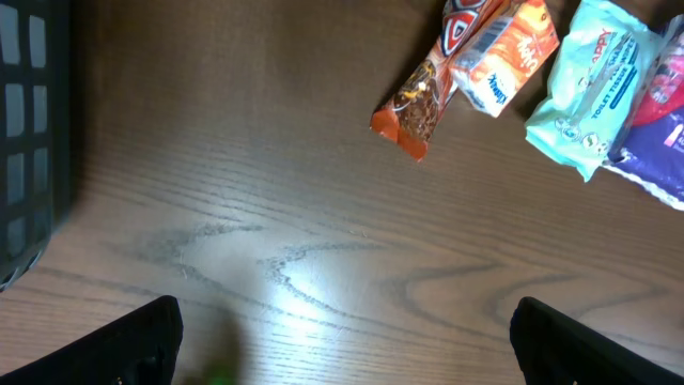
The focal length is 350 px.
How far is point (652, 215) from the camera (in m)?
0.338
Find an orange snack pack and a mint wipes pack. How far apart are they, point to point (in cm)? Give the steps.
Orange snack pack: at (502, 57), depth ≈ 23.7 cm
Mint wipes pack: at (611, 46), depth ≈ 24.8 cm
Gap across the image ≈ 8.5 cm
Depth gap = 24.8 - 23.7 = 1.1 cm
Straight-line distance = sqrt(gap across the image^2 + depth gap^2) = sqrt(8.5^2 + 1.1^2) = 8.6 cm
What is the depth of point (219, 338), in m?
0.306
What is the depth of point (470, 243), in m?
0.317
